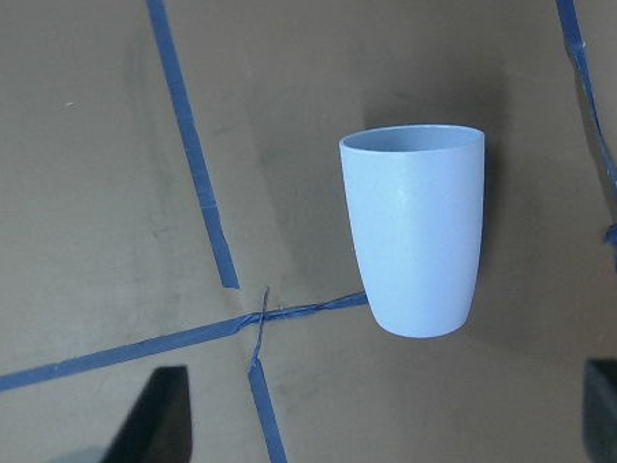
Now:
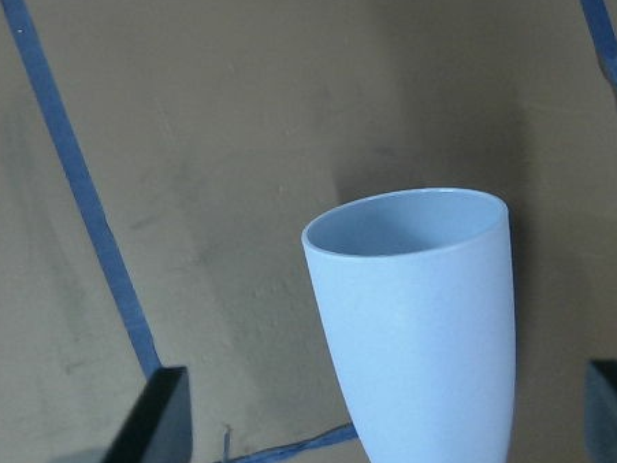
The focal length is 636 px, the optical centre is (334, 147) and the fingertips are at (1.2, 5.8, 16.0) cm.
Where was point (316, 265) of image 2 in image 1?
[348, 158]
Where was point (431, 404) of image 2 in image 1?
[420, 259]
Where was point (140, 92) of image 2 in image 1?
[229, 36]
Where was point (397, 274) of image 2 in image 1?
[404, 164]
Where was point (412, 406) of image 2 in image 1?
[407, 260]
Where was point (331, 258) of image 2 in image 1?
[360, 152]
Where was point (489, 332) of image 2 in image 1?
[463, 214]
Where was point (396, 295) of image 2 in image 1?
[402, 178]
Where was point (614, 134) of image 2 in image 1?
[571, 99]
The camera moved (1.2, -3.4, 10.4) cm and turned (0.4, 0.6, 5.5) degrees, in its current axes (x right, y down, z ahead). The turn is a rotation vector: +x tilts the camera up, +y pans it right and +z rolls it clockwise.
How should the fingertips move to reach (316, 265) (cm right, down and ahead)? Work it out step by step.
Same point in image 1: (348, 158)
Lens distortion: small
Without the rotation = (348, 158) rotated by (-0.4, -0.6, -5.5) degrees = (343, 161)
Parallax in y = 161 − 265 = -104 px
Pixels from centre = 161 − 147 = 14 px
Depth = (focal length × move down − pixels from centre × move ahead) ÷ parallax = (636 × (-3.4) − 14 × 10.4) ÷ (-104) = (-2162.4 − 145.6) ÷ (-104) = -2308 ÷ (-104) = 22.2 cm
Right of the camera = (x − centre x) × depth ÷ focal length = (316 − 334) × 22.2 ÷ 636 = -0.6 cm
Down from the camera = (y − centre y) × depth ÷ focal length = (265 − 147) × 22.2 ÷ 636 = 4.1 cm
From the fingertips = (right, down, depth) − fingertips = (-0.6, 4.1, 22.2) − (1.2, 5.8, 16.0) = (-1.8, -1.7, 6.2) cm
Between the fingers? no
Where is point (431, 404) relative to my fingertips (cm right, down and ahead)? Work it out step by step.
Same point in image 1: (420, 259)
Lens distortion: small
Without the rotation = (420, 259) rotated by (-0.4, -0.6, -5.5) degrees = (424, 255)
Parallax in y = 255 − 404 = -149 px
Pixels from centre = 255 − 147 = 108 px
Depth = (focal length × move down − pixels from centre × move ahead) ÷ parallax = (636 × (-3.4) − 108 × 10.4) ÷ (-149) = (-2162.4 − 1123.2) ÷ (-149) = -3285.6 ÷ (-149) = 22.1 cm
Right of the camera = (x − centre x) × depth ÷ focal length = (431 − 334) × 22.1 ÷ 636 = 3.4 cm
Down from the camera = (y − centre y) × depth ÷ focal length = (404 − 147) × 22.1 ÷ 636 = 8.9 cm
From the fingertips = (right, down, depth) − fingertips = (3.4, 8.9, 22.1) − (1.2, 5.8, 16.0) = (2.2, 3.1, 6.1) cm
Between the fingers? no
